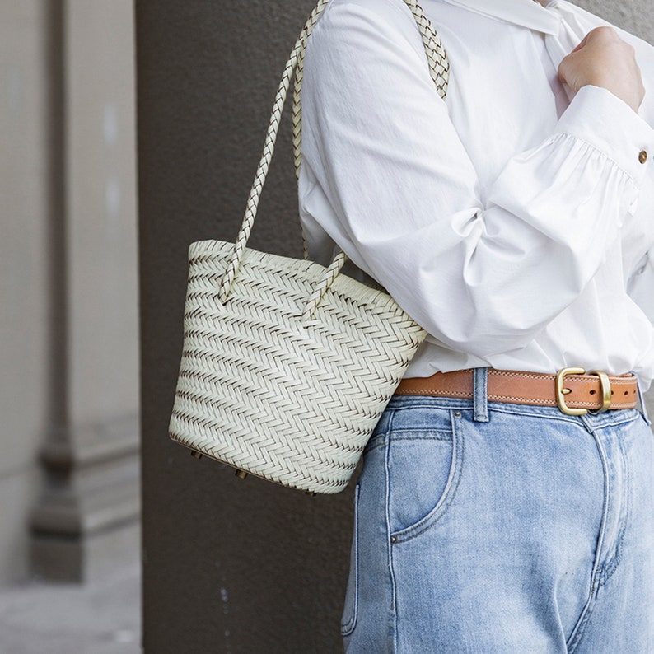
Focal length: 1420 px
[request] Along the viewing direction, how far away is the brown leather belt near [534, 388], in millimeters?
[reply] 1379 millimeters
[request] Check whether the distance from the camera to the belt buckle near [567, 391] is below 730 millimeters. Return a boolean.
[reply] false
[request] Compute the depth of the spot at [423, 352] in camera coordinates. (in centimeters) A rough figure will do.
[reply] 142 centimeters
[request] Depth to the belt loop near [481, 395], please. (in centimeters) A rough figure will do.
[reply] 137 centimeters
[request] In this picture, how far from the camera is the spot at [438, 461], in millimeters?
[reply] 1361 millimeters
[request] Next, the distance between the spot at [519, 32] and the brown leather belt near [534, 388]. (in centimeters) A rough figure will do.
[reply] 38 centimeters
